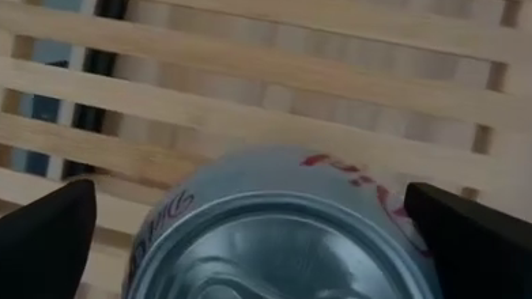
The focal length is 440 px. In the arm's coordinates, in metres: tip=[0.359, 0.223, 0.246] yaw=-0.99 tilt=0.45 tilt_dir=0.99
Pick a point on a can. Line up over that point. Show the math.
Can: at (280, 280)
Where the gripper would land: (262, 206)
Offset right in the picture: about 0.006 m
Offset up in the picture: about -0.011 m
Picture right, in the arm's axes = (cos(yaw), sin(yaw)) = (cos(-0.99), sin(-0.99)) = (0.549, -0.836)
Picture up, in the arm's axes = (-sin(yaw), cos(yaw)) = (0.836, 0.549)
Move = offset right * picture right + offset up * picture up = 0.006 * (0.549, -0.836) + (-0.011) * (0.836, 0.549) = (-0.006, -0.011) m
Target = tip + move = (0.359, 0.223) + (-0.006, -0.011) = (0.353, 0.212) m
Length of the move = sqrt((-0.006)^2 + (-0.011)^2) = 0.013 m
Lined up before the move (within 0.02 m)? 0.013 < 0.02, so yes
